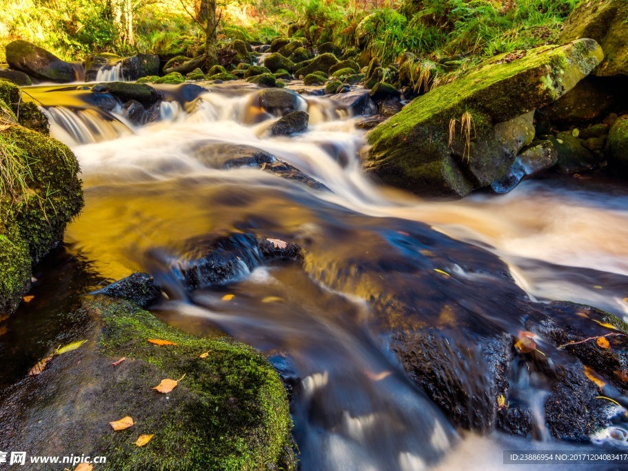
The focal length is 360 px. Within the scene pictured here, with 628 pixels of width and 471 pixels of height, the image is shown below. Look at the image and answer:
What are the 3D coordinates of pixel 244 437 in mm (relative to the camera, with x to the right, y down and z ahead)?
(-281, 816, 1466)

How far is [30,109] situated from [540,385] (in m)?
5.67

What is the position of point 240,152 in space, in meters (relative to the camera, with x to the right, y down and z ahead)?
(-1.28, -1.45, 6.28)

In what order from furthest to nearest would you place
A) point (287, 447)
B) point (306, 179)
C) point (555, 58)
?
point (306, 179)
point (555, 58)
point (287, 447)

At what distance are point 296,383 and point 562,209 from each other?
19.1 ft

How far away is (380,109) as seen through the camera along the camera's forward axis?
9.34m

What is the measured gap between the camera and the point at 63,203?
3.05m

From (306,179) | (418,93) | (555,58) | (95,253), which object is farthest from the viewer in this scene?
(418,93)

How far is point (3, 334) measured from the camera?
7.05ft

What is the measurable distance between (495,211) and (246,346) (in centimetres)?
522

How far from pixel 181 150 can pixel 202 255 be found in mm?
3955

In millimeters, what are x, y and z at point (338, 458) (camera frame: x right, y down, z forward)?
(147, 1318, 2149)

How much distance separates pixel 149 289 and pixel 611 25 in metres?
8.53

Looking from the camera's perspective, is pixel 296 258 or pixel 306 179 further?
pixel 306 179

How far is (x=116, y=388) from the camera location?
5.37 ft

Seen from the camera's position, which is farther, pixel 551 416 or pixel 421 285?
pixel 421 285

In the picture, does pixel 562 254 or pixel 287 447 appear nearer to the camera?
pixel 287 447

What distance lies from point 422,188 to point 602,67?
4040mm

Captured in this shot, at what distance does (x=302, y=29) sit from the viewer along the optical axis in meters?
18.0

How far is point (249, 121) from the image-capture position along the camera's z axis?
8.72 m

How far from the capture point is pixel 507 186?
20.9 feet

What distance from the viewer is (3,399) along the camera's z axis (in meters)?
1.64

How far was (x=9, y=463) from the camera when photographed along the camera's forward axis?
135 centimetres
